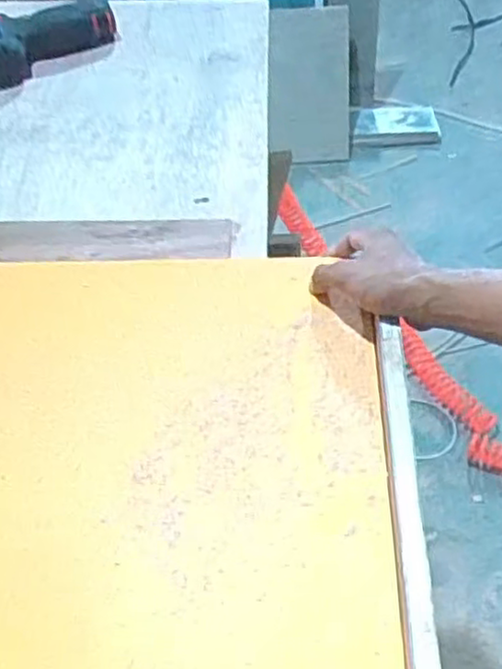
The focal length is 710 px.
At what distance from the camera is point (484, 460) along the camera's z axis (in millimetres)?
1402

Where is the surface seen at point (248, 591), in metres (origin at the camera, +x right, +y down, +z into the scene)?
(-0.001, 0.176, 0.477)

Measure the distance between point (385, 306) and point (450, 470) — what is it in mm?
951

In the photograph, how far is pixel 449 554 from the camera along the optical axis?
1.303 metres

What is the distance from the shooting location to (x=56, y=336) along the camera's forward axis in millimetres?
630

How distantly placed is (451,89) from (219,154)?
62.54 inches

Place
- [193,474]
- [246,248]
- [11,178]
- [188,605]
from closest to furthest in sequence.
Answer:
[188,605] < [193,474] < [246,248] < [11,178]

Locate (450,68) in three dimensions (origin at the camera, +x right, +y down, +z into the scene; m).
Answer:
(0.636, -0.840, 2.248)

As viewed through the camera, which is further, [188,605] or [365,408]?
[365,408]

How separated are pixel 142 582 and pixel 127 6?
848 mm

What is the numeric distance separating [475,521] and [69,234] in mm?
973

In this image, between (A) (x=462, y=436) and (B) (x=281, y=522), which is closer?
(B) (x=281, y=522)

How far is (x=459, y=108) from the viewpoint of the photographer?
6.977 feet

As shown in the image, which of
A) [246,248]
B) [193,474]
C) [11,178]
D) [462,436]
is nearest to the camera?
[193,474]

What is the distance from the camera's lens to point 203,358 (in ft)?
1.992

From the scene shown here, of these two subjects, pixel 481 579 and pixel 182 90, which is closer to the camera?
pixel 182 90

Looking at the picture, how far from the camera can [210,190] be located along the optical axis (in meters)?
0.789

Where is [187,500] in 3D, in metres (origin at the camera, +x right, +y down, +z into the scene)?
(-0.047, 0.123, 0.524)

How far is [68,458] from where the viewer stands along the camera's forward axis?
0.559 metres

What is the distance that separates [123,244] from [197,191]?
105 mm

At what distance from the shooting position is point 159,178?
0.811 metres

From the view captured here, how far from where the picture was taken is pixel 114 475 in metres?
0.543

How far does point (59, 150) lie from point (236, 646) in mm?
613
